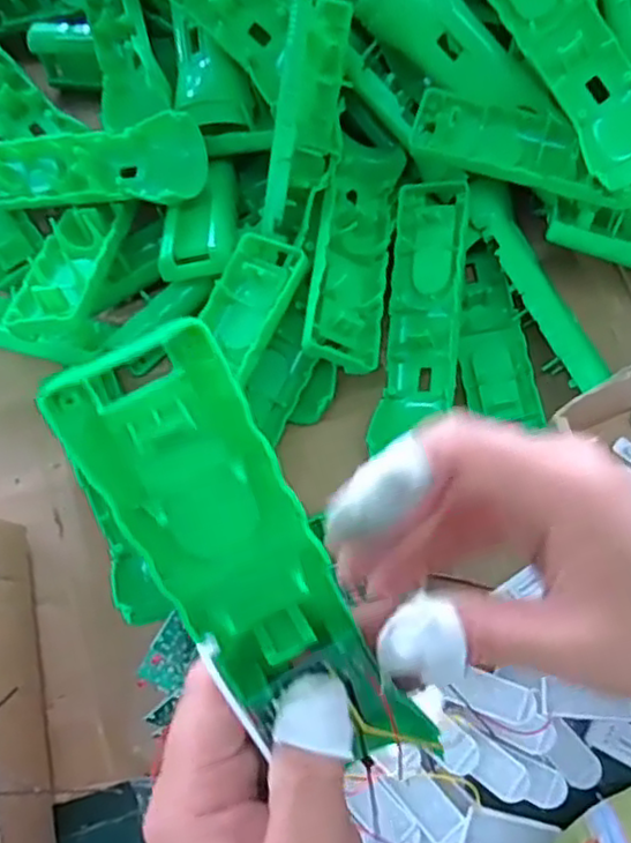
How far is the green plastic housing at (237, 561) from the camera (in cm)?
20.5
